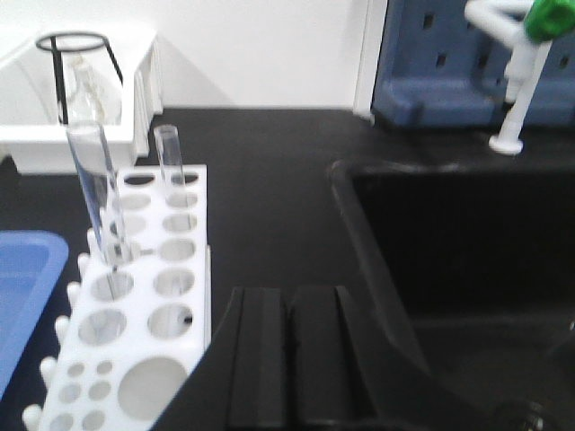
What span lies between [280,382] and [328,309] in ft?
0.09

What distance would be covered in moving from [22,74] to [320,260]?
424mm

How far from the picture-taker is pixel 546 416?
21.10 inches

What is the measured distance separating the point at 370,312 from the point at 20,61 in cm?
49.9

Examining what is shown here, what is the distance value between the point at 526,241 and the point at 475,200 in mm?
117

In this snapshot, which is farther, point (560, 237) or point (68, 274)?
point (560, 237)

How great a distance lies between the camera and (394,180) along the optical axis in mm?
583

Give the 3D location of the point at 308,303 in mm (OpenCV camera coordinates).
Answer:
(5, 24, 103)

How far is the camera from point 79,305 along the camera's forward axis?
240 millimetres

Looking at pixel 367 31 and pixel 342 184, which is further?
pixel 367 31

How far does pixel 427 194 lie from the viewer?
59.8 centimetres

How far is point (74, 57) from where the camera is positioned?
0.53 metres

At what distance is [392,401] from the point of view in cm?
6.8

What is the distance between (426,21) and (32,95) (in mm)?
549

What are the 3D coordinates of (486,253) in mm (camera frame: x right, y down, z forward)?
(295, 77, 655)

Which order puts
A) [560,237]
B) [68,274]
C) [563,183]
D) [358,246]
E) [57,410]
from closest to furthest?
[57,410] < [68,274] < [358,246] < [563,183] < [560,237]

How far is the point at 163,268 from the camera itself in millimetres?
265

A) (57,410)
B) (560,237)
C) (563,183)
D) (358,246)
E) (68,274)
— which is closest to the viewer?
(57,410)

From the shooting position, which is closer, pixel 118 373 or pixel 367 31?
pixel 118 373

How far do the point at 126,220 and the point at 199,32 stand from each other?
17.52 inches

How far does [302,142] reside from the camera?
63.6 cm

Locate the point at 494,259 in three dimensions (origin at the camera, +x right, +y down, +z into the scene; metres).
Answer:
(0.310, 0.087, 0.661)

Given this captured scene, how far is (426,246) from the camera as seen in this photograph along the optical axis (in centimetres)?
63.8
